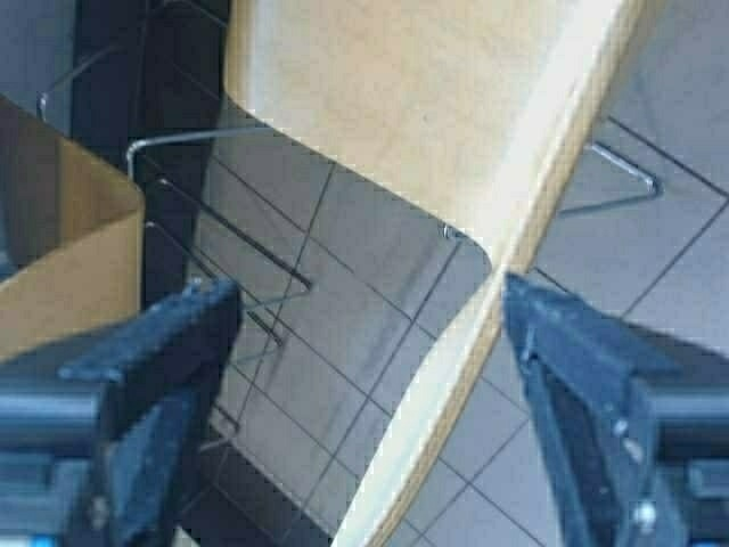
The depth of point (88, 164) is 105.0 centimeters.
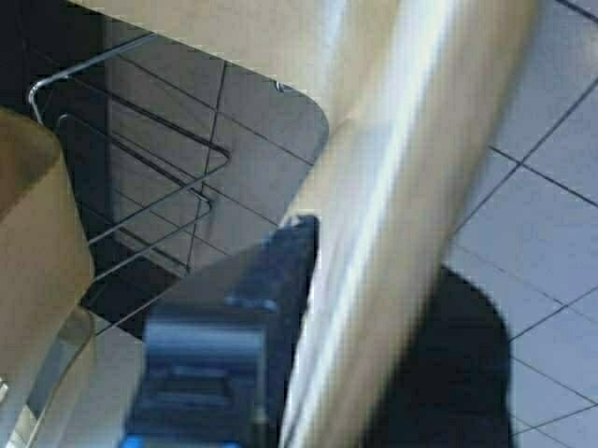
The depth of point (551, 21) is 83.7 centimeters.
